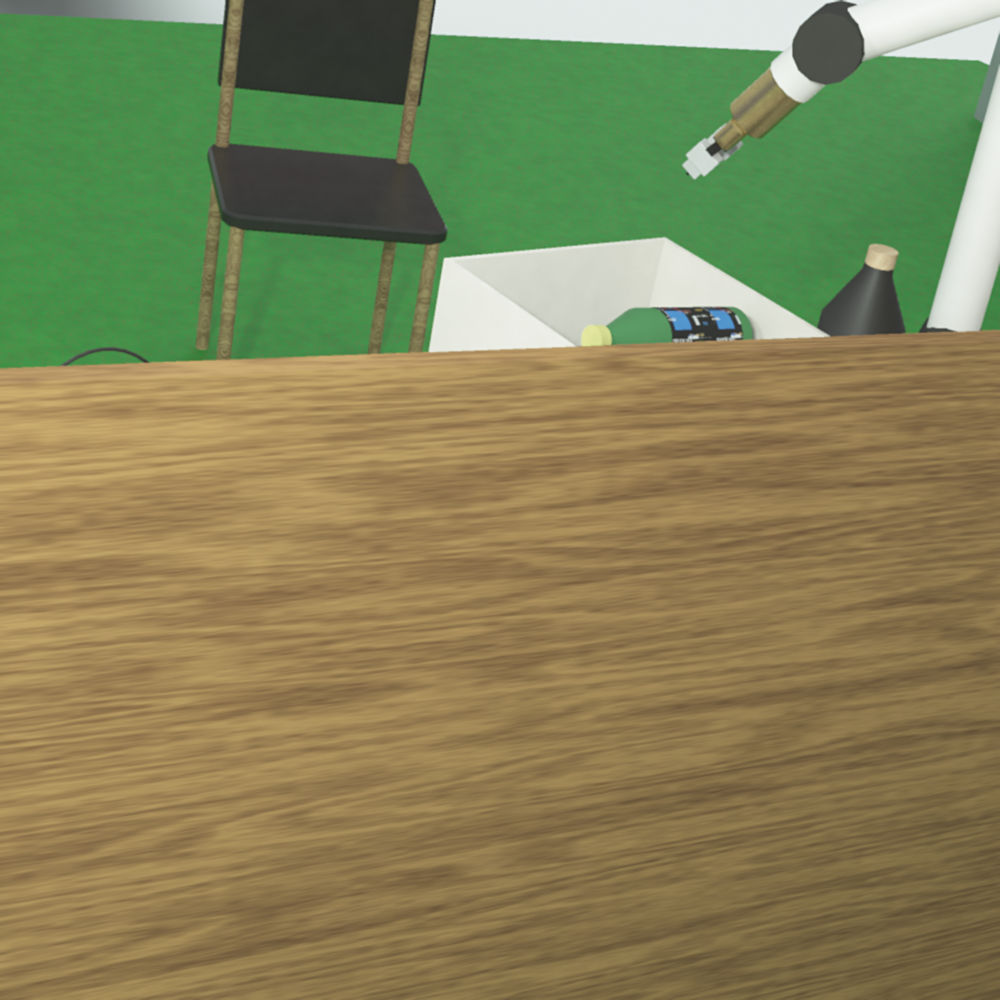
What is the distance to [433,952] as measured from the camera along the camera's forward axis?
1.464 meters

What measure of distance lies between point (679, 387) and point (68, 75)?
4.608 metres

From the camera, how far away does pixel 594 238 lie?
197.42 inches

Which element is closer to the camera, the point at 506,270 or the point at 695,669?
the point at 695,669

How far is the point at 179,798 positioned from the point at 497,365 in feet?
1.233

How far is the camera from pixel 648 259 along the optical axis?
2.032m

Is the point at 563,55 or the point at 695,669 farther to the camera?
the point at 563,55

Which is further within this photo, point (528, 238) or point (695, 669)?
point (528, 238)

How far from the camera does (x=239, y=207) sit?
346.1 centimetres

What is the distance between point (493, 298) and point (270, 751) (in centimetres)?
66.6

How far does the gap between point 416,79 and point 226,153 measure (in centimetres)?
42.0

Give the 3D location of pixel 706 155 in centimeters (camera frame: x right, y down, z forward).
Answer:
(24.4, -40.6, 215.2)

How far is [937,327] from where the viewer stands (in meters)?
2.166

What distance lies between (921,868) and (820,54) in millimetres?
906

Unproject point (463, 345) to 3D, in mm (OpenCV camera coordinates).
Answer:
(-37, -158, 1865)

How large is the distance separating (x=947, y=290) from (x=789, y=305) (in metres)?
2.694

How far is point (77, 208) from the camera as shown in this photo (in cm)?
456.4

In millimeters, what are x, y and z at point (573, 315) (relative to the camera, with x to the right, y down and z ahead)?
(81, -203, 2007)

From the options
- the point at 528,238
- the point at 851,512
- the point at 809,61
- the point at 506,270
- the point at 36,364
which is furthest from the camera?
the point at 528,238

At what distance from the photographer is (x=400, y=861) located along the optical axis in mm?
1395

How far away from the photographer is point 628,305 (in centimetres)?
204.9

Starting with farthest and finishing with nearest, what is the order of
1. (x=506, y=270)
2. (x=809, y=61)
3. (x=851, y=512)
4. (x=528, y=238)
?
1. (x=528, y=238)
2. (x=809, y=61)
3. (x=506, y=270)
4. (x=851, y=512)

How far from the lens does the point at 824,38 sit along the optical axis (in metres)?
2.028
